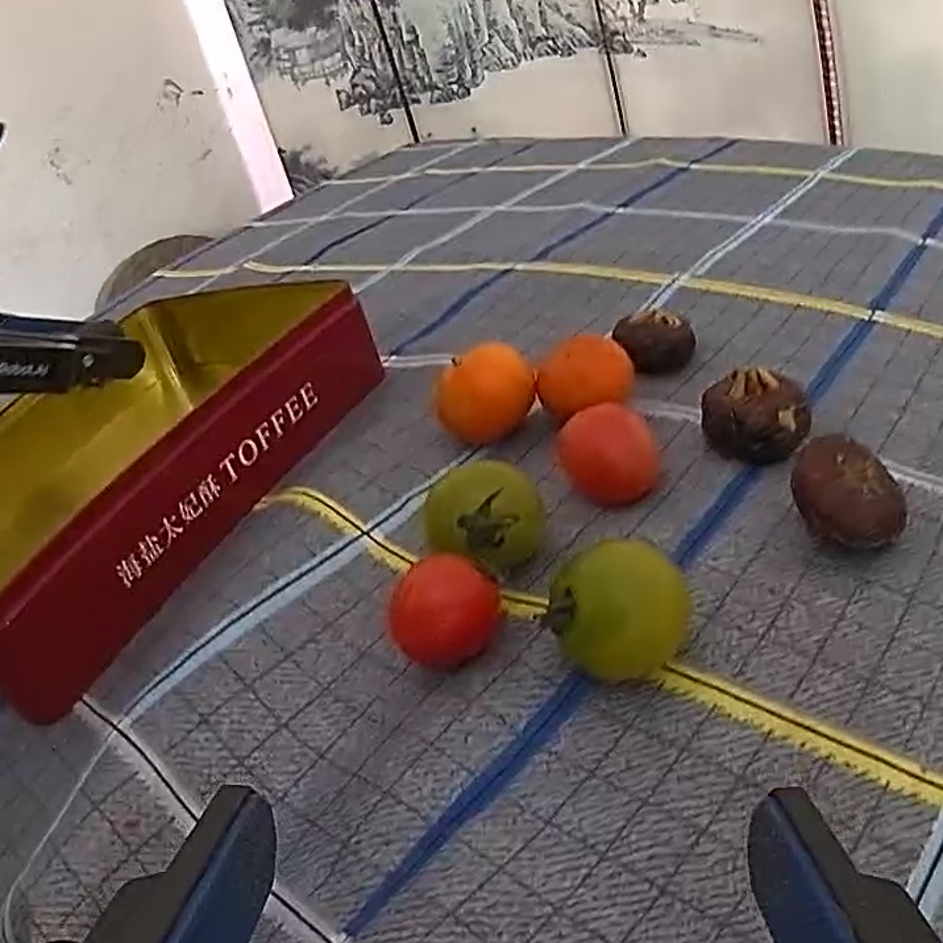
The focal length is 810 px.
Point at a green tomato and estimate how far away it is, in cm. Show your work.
Location: (620, 598)
Edges: (586, 548), (655, 671)
Apparent span = sqrt((655 - 586)^2 + (671 - 548)^2) = 141 px
Actual span ≈ 3.5 cm
Depth = focal length * actual span / apparent span = 810 * 3.5 / 141 = 20.1 cm
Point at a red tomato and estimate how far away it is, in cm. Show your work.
Location: (445, 603)
Edges: (403, 653), (484, 572)
Apparent span = sqrt((484 - 403)^2 + (653 - 572)^2) = 115 px
Actual span ≈ 3.1 cm
Depth = focal length * actual span / apparent span = 810 * 3.1 / 115 = 21.8 cm
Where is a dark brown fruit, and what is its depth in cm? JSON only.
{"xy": [847, 497], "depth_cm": 21.3}
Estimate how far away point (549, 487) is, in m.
0.281
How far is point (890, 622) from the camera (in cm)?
20.3
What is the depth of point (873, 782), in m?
0.171
